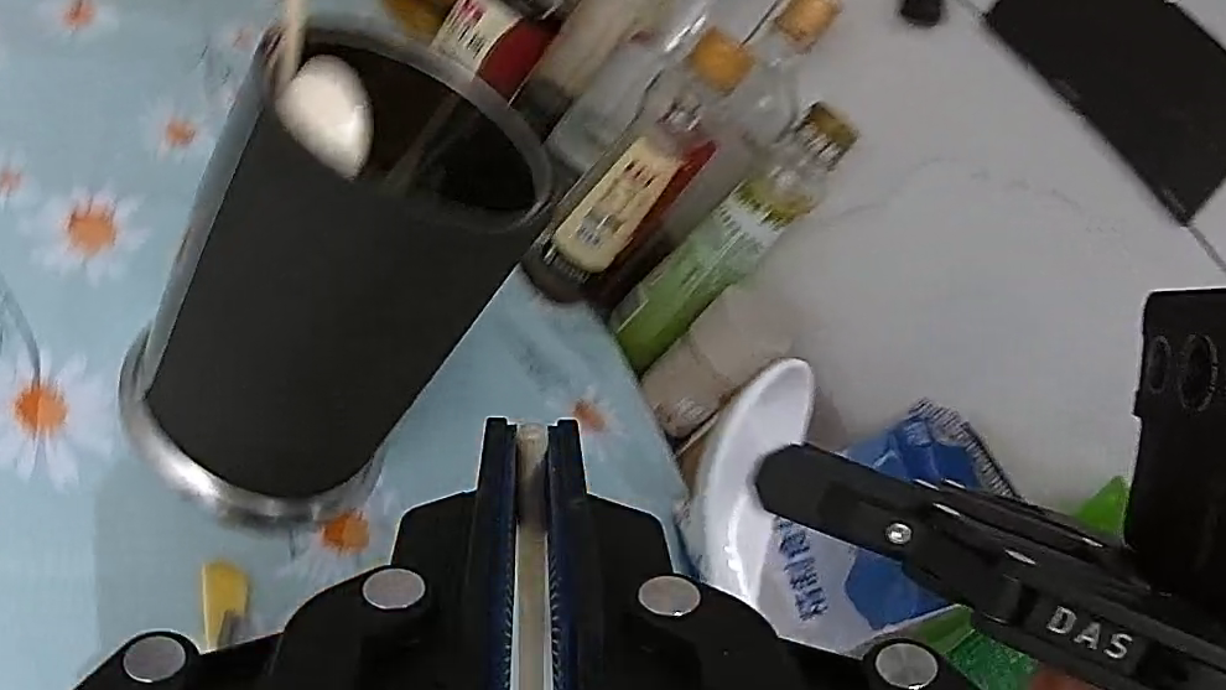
[INFO] the dark round holder at (x=316, y=300) width: 10 cm
[INFO] the dark round holder at (x=316, y=300) depth from viewpoint: 21 cm
